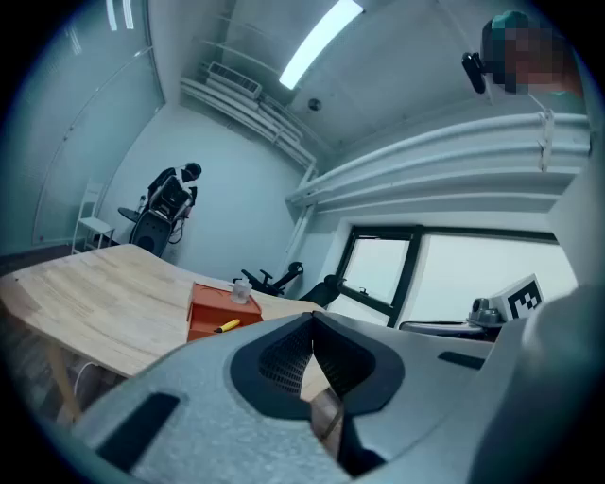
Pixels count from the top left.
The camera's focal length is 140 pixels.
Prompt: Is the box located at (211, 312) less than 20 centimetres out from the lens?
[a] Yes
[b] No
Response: b

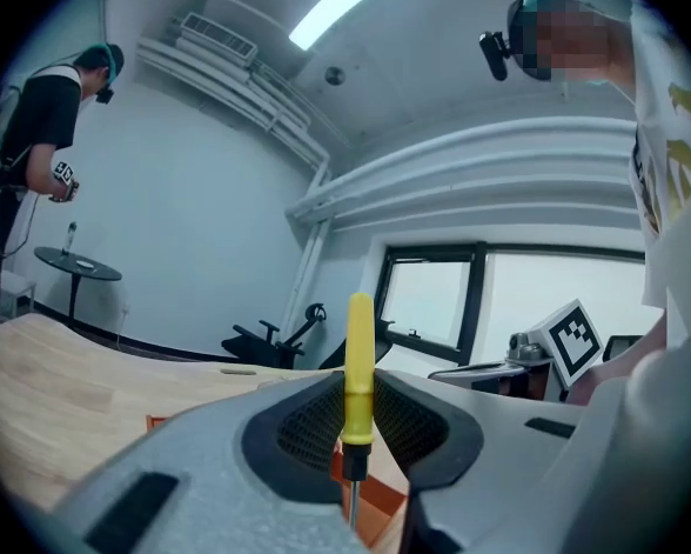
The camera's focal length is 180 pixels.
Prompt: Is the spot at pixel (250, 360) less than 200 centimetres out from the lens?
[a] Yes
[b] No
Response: a

